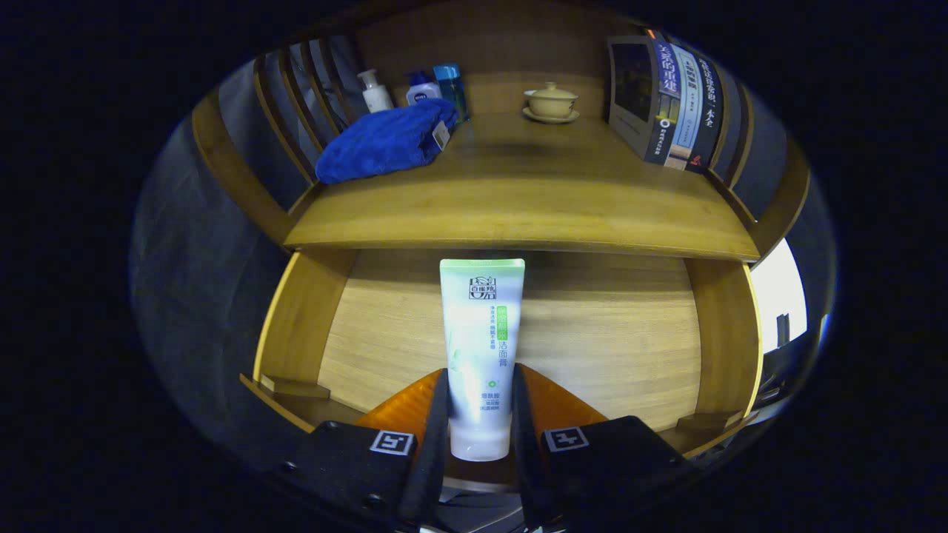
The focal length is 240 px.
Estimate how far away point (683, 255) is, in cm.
15.8
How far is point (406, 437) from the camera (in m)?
0.061
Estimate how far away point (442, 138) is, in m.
0.262
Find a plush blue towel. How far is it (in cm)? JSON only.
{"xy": [386, 143], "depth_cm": 21.3}
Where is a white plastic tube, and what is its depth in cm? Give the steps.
Pixel: (482, 282)
Edge pixels: (447, 360), (514, 360)
Apparent size = 514 - 447 = 67 px
Physical size: about 3.5 cm
Depth = focal length * physical size / apparent size = 240 * 3.5 / 67 = 12.5 cm
